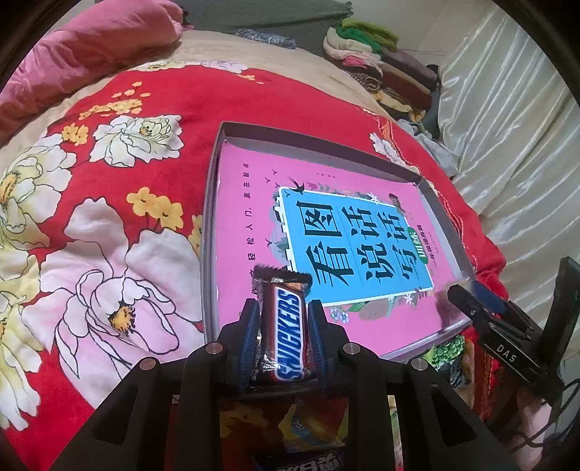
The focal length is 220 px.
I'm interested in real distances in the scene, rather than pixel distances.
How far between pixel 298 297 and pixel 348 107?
1.674 feet

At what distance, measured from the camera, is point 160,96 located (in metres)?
0.225

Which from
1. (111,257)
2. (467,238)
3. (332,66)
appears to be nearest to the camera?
(111,257)

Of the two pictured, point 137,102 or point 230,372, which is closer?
point 230,372

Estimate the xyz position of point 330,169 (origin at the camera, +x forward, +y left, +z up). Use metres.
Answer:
(0.248, -0.053, 0.093)

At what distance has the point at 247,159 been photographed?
0.205m

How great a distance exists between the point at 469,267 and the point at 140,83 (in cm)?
55.5

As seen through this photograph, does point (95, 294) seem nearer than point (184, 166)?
Yes

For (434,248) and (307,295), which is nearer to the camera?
(307,295)

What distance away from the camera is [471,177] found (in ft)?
3.325

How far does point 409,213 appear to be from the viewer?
0.263m

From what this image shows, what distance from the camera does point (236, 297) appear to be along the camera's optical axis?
0.451 feet

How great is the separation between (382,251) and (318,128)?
22.1 centimetres

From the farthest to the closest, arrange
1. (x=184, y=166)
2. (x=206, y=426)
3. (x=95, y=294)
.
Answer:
1. (x=184, y=166)
2. (x=95, y=294)
3. (x=206, y=426)

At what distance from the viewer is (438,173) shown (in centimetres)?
43.0

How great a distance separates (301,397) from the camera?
9.9cm

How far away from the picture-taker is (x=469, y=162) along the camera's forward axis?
1.039 m

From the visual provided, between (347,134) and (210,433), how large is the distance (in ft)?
1.319

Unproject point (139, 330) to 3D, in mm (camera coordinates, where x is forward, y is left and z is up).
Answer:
(108, 88, -50)

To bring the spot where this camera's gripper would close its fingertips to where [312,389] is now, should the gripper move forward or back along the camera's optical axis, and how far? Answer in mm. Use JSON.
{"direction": "back", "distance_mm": 35}

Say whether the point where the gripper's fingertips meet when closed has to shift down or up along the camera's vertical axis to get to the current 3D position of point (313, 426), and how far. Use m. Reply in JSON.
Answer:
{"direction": "down", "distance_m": 0.057}

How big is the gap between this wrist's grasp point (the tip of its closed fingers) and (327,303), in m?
0.041

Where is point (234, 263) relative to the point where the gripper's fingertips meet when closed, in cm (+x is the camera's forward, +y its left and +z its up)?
(1.8, 3.4, 2.4)

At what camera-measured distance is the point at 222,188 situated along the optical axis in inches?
6.89

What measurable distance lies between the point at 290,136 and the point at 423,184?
220 millimetres

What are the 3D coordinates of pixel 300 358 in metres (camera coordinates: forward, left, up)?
(0.110, -0.008, -0.059)

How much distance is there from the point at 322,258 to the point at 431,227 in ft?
0.652
